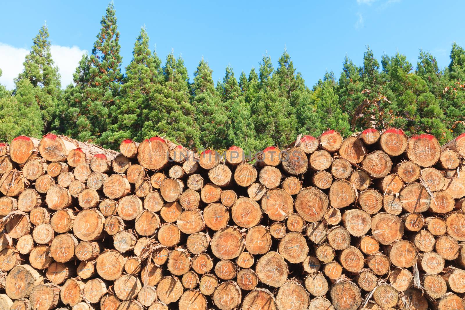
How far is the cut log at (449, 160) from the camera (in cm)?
388.9
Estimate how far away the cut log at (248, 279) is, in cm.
372.1
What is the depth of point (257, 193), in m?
3.926
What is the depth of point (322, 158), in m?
3.896
